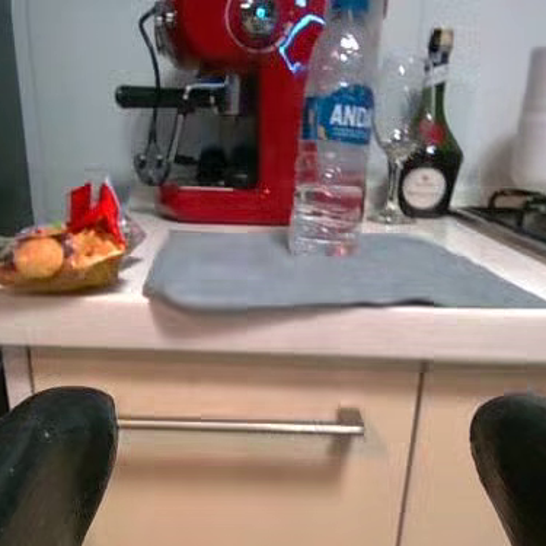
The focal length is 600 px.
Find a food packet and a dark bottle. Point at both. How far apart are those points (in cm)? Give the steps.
Food packet: at (70, 255), depth ≈ 36.9 cm
Dark bottle: at (430, 171), depth ≈ 78.1 cm
Difference in the image plane ≈ 39.4 cm
Depth difference = 78.1 - 36.9 = 41.2 cm
Total distance = √(difference in the image plane² + depth difference²) = √(39.4² + 41.2²) = 57.0 cm
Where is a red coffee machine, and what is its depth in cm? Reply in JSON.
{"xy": [249, 47], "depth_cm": 63.2}
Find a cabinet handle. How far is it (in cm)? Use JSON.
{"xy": [350, 425], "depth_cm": 42.9}
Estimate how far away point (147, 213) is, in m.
0.770
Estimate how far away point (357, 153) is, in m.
0.481
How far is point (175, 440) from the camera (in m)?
0.446
